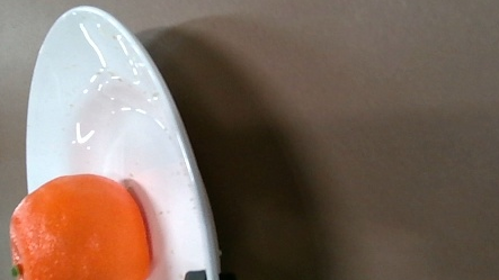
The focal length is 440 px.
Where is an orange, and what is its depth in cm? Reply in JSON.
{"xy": [79, 237], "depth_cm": 19.3}
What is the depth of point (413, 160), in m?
0.120
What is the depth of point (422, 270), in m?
0.122
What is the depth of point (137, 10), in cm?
21.6
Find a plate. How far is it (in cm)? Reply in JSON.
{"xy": [104, 117], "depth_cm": 23.1}
